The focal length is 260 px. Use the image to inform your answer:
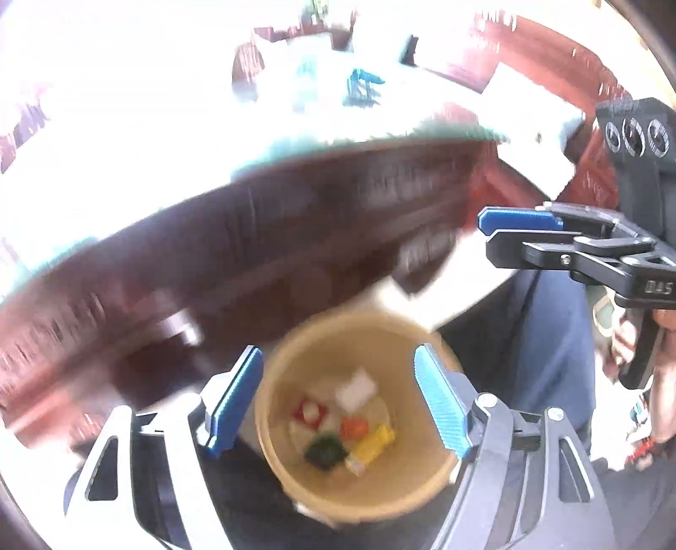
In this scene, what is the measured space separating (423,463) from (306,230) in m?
0.35

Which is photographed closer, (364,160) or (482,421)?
(482,421)

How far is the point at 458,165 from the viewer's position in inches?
12.68

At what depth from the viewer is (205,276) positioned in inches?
8.21

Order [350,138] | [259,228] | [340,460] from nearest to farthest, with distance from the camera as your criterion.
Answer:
[350,138]
[259,228]
[340,460]

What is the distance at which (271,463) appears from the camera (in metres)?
0.22

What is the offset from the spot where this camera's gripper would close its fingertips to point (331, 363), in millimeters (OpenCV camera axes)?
(-16, 124, 367)

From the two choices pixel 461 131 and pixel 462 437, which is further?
pixel 461 131

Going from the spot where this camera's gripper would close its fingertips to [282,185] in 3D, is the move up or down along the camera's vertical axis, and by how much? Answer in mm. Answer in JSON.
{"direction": "up", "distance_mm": 111}

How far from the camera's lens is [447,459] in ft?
0.83

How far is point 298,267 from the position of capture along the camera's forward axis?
27.6 centimetres

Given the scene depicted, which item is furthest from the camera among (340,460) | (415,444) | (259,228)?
(340,460)

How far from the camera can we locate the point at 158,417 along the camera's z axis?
0.06 metres

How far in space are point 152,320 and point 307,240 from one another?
0.17m

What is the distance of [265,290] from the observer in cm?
26.6

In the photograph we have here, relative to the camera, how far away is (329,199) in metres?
0.24

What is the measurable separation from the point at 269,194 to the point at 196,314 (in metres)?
0.14

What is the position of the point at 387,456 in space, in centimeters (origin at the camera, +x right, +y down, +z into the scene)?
(9.3, 33.5, 41.6)

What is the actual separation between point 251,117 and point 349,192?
0.12 m

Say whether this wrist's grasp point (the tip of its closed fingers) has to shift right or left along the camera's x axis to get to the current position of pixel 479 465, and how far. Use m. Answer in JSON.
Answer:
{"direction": "right", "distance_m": 0.035}

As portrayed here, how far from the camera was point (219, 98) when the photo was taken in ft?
0.63

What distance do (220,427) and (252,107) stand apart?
228 millimetres

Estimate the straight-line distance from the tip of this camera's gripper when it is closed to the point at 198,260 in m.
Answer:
0.14

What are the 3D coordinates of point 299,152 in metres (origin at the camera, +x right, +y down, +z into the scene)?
(-0.026, -0.086, 0.156)

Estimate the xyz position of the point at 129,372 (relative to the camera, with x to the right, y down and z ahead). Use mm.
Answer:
(-224, 95, 197)

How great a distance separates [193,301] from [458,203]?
420mm

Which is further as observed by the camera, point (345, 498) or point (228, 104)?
point (345, 498)
